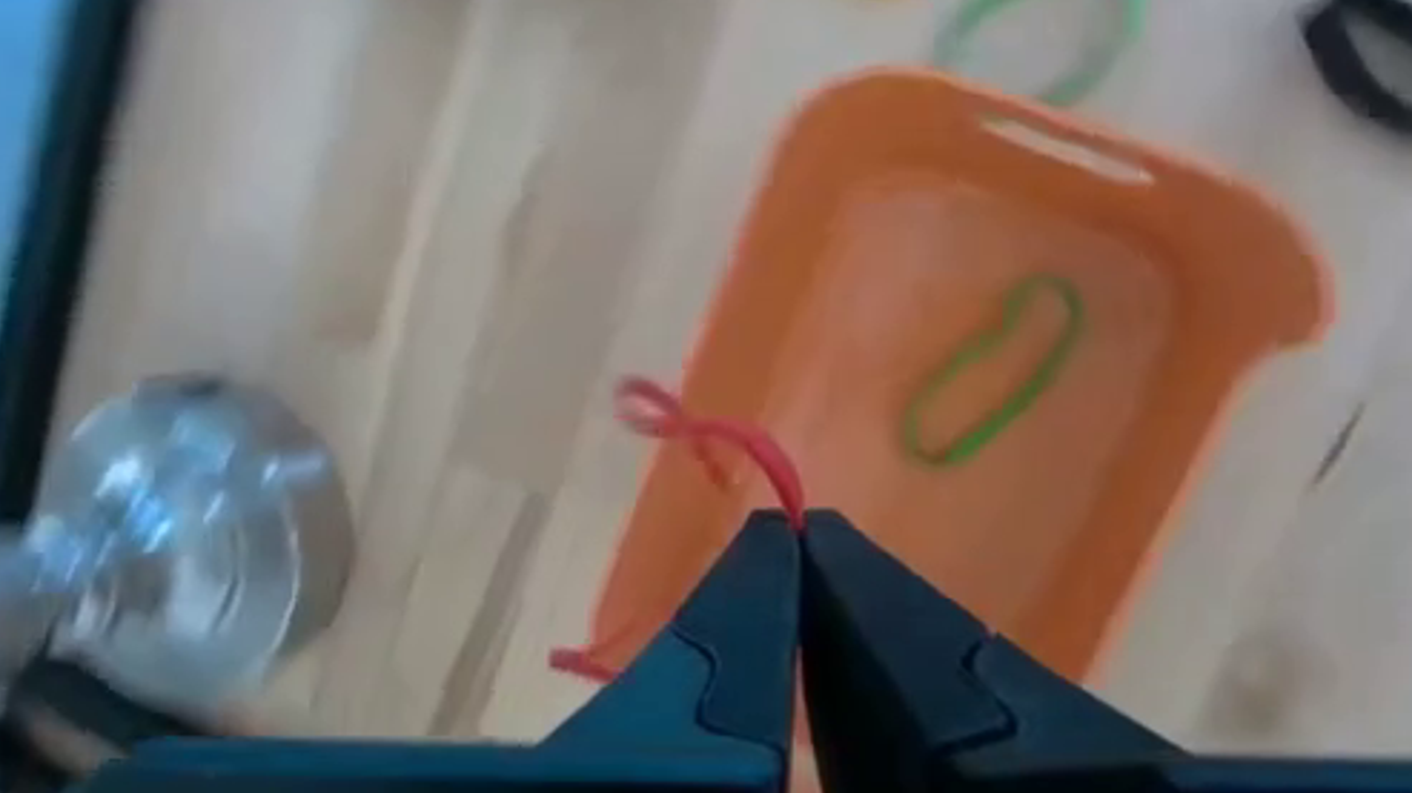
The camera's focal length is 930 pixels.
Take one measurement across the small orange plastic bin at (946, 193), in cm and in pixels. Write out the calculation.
Physical size ≈ 14.9 cm
Edge pixels: (770, 169), (1199, 460)
Apparent size = √((1199 - 770)² + (460 - 169)²) = 518 px
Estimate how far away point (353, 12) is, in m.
0.36
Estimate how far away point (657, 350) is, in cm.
34.2
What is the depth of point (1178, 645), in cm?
30.6
